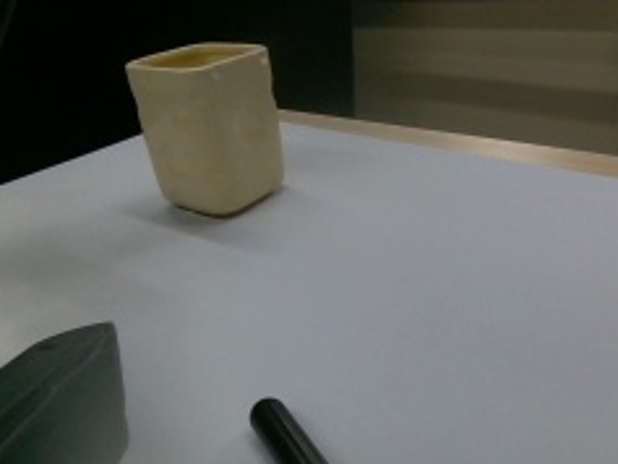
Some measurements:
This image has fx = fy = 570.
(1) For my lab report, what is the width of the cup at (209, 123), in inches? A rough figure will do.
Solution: 4 in
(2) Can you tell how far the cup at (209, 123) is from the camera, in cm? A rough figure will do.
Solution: 39 cm
